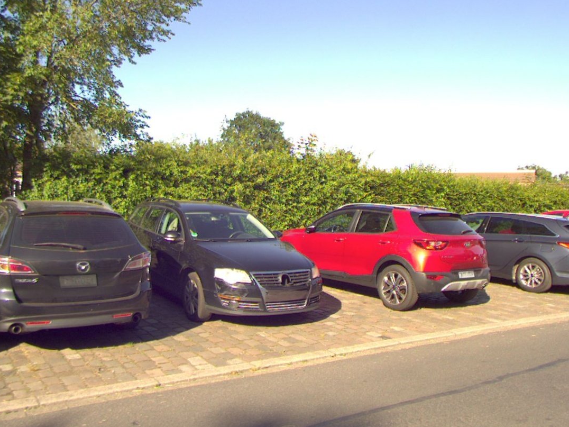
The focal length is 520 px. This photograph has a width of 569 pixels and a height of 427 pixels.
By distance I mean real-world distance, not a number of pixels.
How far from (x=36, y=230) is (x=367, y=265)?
203 inches

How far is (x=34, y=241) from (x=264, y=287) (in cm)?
274

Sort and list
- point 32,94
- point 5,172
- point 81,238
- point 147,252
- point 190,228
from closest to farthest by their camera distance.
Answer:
point 81,238, point 147,252, point 190,228, point 32,94, point 5,172

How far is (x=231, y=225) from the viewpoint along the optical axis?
8.85m

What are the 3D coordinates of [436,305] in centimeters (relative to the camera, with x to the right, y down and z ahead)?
(226, 132, 814)

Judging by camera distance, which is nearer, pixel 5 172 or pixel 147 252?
pixel 147 252

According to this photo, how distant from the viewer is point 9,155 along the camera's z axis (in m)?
12.0

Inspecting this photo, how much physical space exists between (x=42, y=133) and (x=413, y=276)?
1040cm

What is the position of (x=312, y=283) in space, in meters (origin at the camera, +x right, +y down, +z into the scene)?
(0.33, 0.82, 6.41)

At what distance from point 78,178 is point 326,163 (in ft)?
23.0

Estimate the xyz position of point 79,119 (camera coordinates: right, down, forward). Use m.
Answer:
(-4.33, -1.90, 10.61)

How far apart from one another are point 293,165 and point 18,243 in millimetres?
9930

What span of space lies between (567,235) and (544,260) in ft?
1.90

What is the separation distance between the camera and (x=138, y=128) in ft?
46.6

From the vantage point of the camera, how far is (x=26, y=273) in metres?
4.79

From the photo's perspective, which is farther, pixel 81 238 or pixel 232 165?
pixel 232 165

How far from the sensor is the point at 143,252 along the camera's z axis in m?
5.60

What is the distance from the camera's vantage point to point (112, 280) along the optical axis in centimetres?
508

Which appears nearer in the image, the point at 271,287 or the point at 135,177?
the point at 271,287

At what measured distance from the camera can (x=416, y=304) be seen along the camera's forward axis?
8.04m

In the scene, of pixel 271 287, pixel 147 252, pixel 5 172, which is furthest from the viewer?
pixel 5 172

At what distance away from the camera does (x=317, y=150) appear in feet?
52.3

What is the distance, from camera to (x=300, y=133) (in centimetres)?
1481
